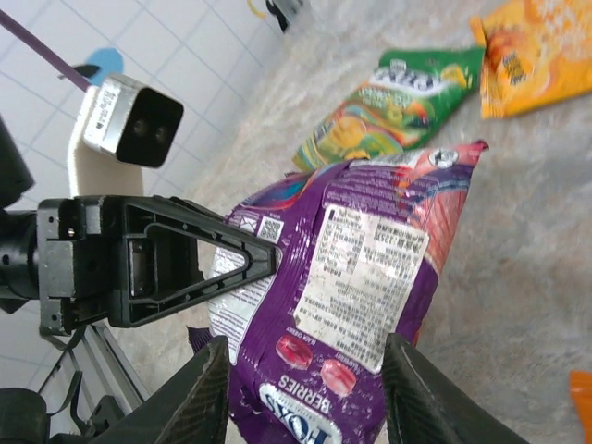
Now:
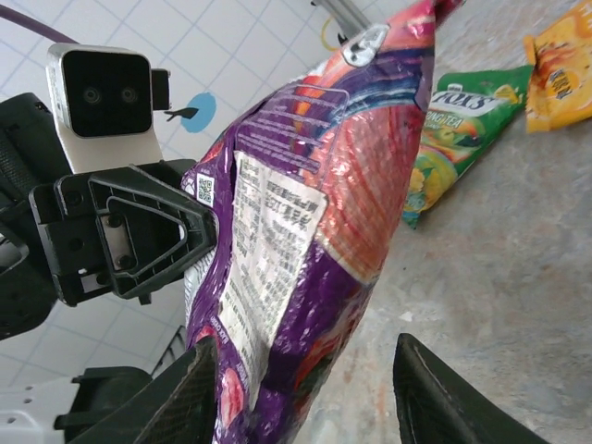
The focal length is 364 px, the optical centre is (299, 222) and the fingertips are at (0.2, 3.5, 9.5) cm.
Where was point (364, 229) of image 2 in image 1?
[446, 250]
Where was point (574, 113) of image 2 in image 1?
[530, 99]
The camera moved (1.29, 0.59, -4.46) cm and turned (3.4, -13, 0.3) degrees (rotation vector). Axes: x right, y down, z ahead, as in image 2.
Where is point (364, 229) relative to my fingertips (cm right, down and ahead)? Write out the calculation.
Match in image 1: (446, 250)
Lens distortion: small
Without the rotation = (446, 250) rotated by (-3.4, 13, -0.3) degrees = (556, 276)
Parallax in x = 556 - 364 = 192 px
Pixels from centre = 556 - 299 = 257 px
Depth = (focal length · move right - pixels from centre · move ahead) / parallax = (364 · 1.29 - 257 · (-4.46)) / 192 = (469.56 - (-1146.22)) / 192 = 1615.78 / 192 = 8.4 cm
Right of the camera = (x - centre x) · depth / focal length = (364 - 299) · 8.4 / 364 = 1.5 cm
Down from the camera = (y - centre y) · depth / focal length = (229 - 222) · 8.4 / 364 = 0.2 cm
Offset = (right, down, depth) - fingertips = (1.5, 0.2, 8.4) - (0.2, 3.5, 9.5) = (1.3, -3.3, -1.1) cm
Would the fingertips close on that exact spot? no
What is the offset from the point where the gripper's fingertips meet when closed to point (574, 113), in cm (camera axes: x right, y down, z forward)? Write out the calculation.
Match in image 1: (530, 99)
Lens distortion: small
Without the rotation = (530, 99) rotated by (-3.4, 13, -0.3) degrees = (660, 99)
Parallax in x = 660 - 574 = 86 px
Pixels from centre = 660 - 299 = 361 px
Depth = (focal length · move right - pixels from centre · move ahead) / parallax = (364 · 1.29 - 361 · (-4.46)) / 86 = (469.56 - (-1610.06)) / 86 = 2079.62 / 86 = 24.2 cm
Right of the camera ≈ 18.6 cm
Down from the camera ≈ -7.4 cm
Offset = (right, down, depth) - fingertips = (18.6, -7.4, 24.2) - (0.2, 3.5, 9.5) = (18.4, -10.9, 14.7) cm
Would the fingertips close on that exact spot? no
